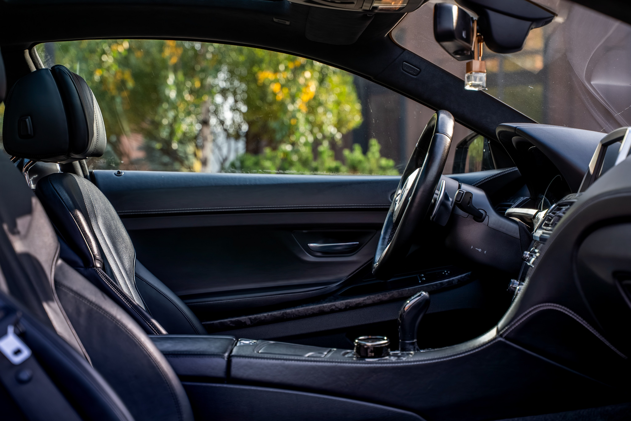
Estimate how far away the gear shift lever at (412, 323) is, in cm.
188.3
